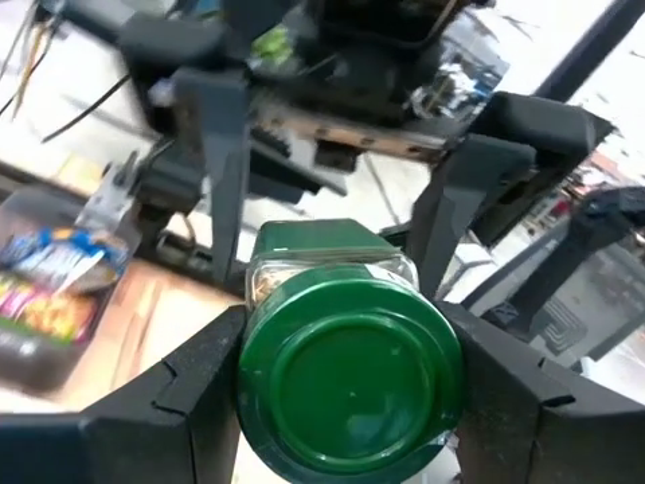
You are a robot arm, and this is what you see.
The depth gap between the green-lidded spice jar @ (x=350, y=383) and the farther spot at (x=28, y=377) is 0.29 m.
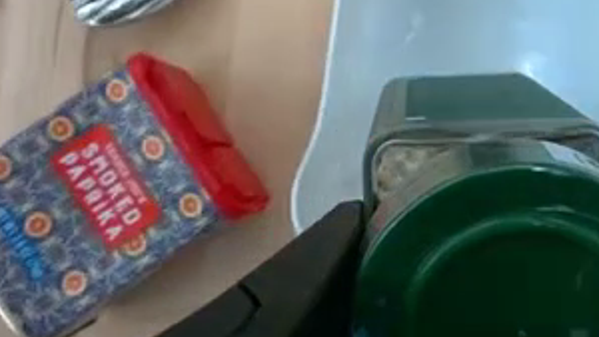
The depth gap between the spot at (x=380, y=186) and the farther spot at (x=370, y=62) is 0.15 m.
